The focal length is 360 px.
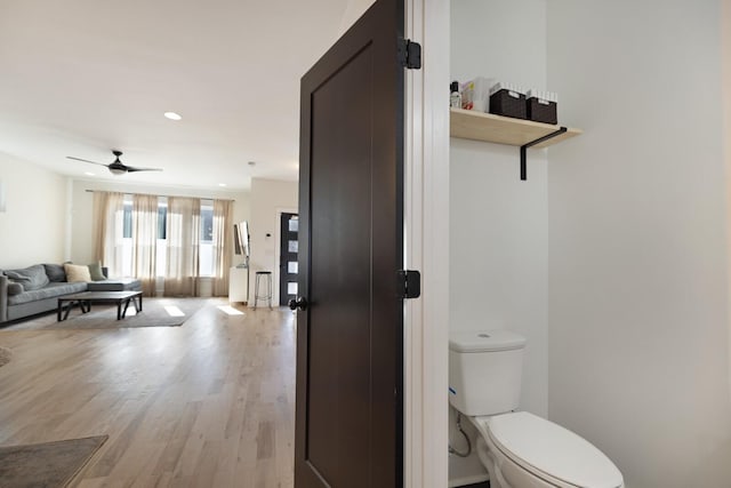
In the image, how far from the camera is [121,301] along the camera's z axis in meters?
5.29

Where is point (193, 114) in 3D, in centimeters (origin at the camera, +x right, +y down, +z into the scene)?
(-194, -146, 401)

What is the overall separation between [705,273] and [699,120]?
547 mm

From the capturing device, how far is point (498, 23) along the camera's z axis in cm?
180

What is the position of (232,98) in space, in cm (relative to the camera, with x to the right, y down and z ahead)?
(-135, -147, 361)

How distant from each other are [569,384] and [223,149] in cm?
527

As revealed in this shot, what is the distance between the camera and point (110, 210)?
7.88m

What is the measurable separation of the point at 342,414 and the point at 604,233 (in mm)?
1377

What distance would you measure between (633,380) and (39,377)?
4160 mm

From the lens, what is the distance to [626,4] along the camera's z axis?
152cm

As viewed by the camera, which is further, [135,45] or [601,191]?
[135,45]

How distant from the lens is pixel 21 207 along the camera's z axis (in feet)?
19.9

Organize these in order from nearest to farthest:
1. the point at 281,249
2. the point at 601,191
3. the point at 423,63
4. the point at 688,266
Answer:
the point at 423,63
the point at 688,266
the point at 601,191
the point at 281,249

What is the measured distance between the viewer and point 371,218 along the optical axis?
1146mm

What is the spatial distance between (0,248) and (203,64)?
5375mm

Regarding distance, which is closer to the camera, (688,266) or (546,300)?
(688,266)

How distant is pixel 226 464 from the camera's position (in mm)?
1824

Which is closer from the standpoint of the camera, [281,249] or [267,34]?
[267,34]

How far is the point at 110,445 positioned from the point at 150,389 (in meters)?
0.86

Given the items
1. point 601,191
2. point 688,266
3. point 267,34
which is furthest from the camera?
point 267,34

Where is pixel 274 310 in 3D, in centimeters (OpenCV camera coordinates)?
(-174, 127, 682)

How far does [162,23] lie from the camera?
94.7 inches

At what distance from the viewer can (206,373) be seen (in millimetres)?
3193
